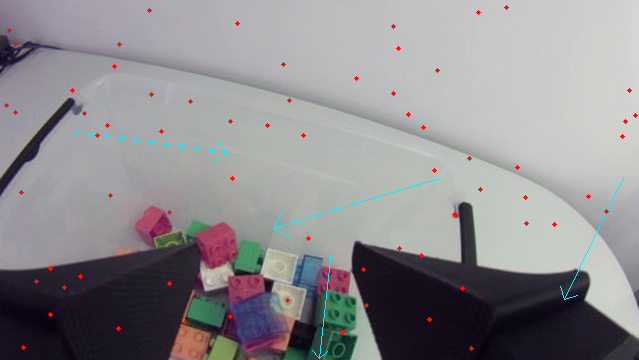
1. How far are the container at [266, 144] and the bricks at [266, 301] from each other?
128 millimeters
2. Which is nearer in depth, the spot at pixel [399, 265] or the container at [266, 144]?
The spot at pixel [399, 265]
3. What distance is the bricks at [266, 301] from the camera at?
241 millimeters
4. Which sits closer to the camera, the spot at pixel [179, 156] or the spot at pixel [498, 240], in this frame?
The spot at pixel [179, 156]
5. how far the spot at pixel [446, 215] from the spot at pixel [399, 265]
119 millimeters
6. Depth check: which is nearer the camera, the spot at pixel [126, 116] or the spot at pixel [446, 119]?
The spot at pixel [126, 116]
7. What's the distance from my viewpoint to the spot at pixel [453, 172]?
196 millimeters
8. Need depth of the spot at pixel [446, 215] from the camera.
184 millimeters
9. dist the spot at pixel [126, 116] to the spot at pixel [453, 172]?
246 millimeters
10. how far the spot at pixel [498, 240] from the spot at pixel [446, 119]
206 millimeters
